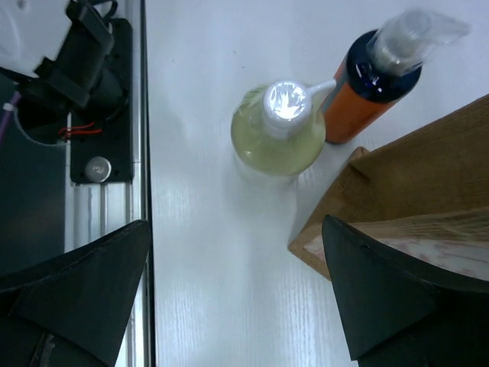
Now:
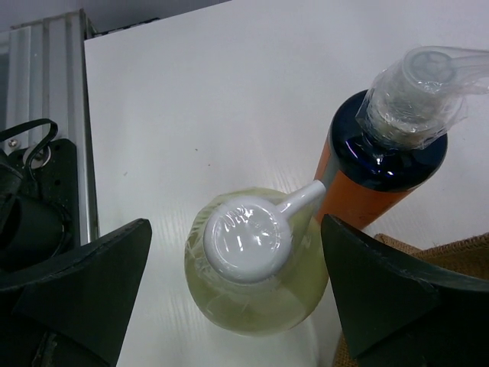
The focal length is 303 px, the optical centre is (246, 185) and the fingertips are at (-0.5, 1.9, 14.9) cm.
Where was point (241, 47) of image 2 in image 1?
out of view
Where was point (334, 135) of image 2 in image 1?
[349, 58]
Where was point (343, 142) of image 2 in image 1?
[354, 64]
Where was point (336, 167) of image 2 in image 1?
[345, 80]
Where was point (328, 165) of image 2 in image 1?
[340, 77]
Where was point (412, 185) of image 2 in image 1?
[392, 99]
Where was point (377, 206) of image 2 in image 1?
[365, 114]
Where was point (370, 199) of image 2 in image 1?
[361, 108]
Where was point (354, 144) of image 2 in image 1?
[360, 66]
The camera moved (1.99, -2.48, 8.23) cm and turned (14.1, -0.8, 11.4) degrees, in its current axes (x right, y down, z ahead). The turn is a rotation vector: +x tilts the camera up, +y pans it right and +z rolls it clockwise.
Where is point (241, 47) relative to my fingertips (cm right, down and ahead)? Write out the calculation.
Same point in image 1: out of view, so can't triangulate
Depth ≈ 34.4 cm
Right of the camera ≈ -0.6 cm
Down from the camera ≈ -15.9 cm
From the fingertips = (right, down, depth) − fingertips = (-0.6, -15.9, 34.4) − (-0.5, 1.9, 14.9) = (-0.1, -17.8, 19.5) cm
Between the fingers? no
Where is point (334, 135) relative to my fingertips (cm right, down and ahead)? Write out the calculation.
Same point in image 1: (349, 58)
Lens distortion: small, but the point shifts too little to triangulate reliably
Depth ≈ 13.7 cm
Right of the camera = (x − centre x) × depth ÷ focal length = (334 − 246) × 13.7 ÷ 303 = 4.0 cm
Down from the camera = (y − centre y) × depth ÷ focal length = (135 − 185) × 13.7 ÷ 303 = -2.3 cm
From the fingertips = (right, down, depth) − fingertips = (4.0, -2.3, 13.7) − (-0.5, 1.9, 14.9) = (4.5, -4.2, -1.2) cm
Between the fingers? no
